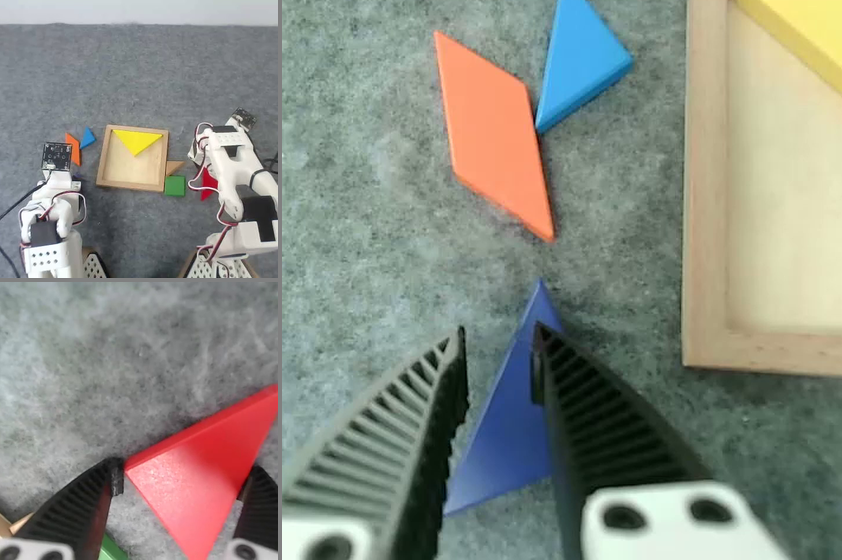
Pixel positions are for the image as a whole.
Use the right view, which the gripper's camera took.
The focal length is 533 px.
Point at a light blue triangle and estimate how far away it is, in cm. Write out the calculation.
Position in the image: (578, 63)
Opposite edges: (545, 59), (623, 74)
Size in the image = sqrt((623 - 545)^2 + (74 - 59)^2) = 79 px
Actual size: about 2.3 cm
Depth = focal length * actual size / size in the image = 533 * 2.3 / 79 = 15.5 cm
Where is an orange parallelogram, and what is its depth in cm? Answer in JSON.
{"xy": [494, 134], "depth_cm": 15.6}
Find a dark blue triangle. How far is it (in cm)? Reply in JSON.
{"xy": [506, 442], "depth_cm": 13.7}
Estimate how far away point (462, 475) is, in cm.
13.6
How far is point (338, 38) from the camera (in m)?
0.18
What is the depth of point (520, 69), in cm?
16.8
